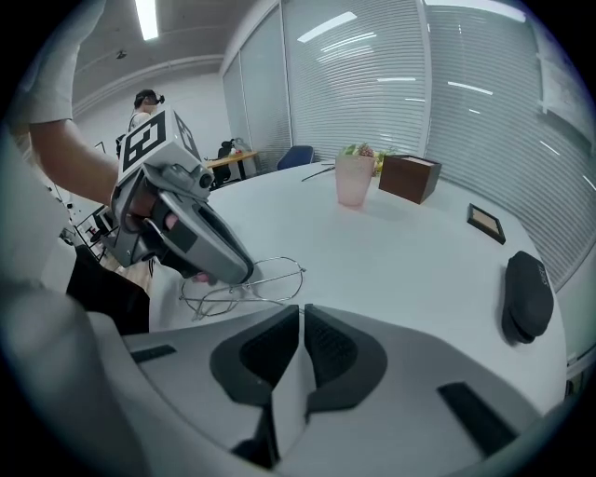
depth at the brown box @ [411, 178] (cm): 27.9
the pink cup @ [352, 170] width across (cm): 6.5
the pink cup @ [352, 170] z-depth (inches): 9.2
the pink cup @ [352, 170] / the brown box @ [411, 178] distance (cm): 18.2
